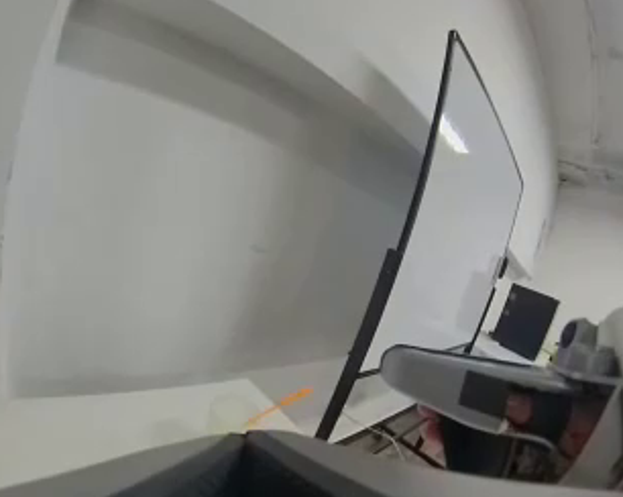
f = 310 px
Between the surface at (x=377, y=312) and the surface at (x=149, y=284), how far is it?
19.8 inches
between the surface at (x=265, y=453) and the surface at (x=149, y=284) which is further from camera
the surface at (x=149, y=284)
Compute the depth of the surface at (x=72, y=92) in camera coordinates.
16.2 inches
